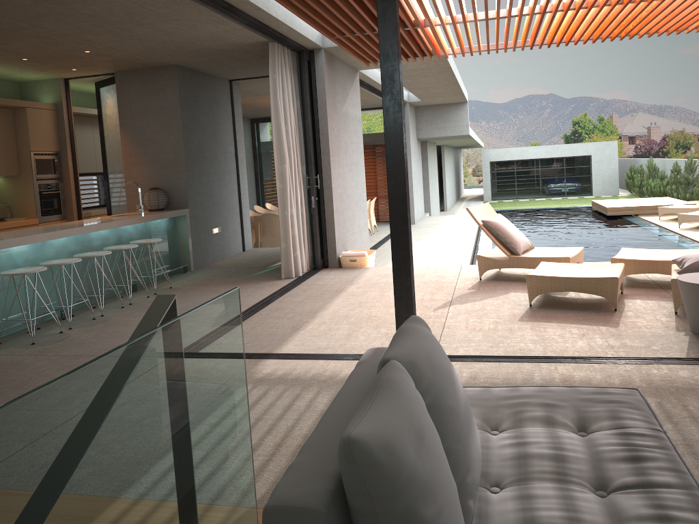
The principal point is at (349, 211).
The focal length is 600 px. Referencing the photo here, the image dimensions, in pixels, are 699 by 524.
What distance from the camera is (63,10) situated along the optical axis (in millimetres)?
5532

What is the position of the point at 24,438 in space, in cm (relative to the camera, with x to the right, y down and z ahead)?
(-59, 41, 110)

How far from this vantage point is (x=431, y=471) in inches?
47.1

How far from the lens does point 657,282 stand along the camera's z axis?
241 inches

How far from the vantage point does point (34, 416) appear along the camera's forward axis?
3.68 feet

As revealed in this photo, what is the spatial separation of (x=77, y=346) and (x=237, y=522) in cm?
368

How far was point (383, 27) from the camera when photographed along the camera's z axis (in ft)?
12.6

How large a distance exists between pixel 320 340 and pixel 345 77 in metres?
5.36

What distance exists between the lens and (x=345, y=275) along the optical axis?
7628 millimetres

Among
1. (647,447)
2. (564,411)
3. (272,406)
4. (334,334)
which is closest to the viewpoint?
(647,447)

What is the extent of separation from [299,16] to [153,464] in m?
4.72

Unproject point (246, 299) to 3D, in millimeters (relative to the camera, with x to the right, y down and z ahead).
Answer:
(-1118, 949, 6521)

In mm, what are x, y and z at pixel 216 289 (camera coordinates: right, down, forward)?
(-1578, 931, 7172)

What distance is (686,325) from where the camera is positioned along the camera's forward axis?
4603 millimetres

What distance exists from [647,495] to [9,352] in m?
4.97

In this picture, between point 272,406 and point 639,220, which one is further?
point 639,220

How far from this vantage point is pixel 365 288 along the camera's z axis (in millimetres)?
6747

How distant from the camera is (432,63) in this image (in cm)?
994

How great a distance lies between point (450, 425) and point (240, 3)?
4.97 meters

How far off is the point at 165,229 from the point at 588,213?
11855mm

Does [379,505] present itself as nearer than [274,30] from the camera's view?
Yes

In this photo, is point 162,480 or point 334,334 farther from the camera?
point 334,334

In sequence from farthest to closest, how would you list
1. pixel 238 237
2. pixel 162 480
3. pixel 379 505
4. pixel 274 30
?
1. pixel 238 237
2. pixel 274 30
3. pixel 162 480
4. pixel 379 505
